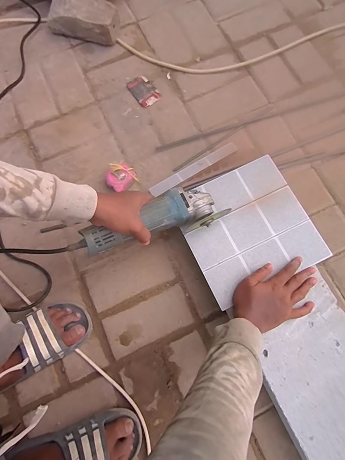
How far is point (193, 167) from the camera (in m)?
0.618
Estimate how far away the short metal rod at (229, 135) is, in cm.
64.6
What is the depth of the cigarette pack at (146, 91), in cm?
69.5
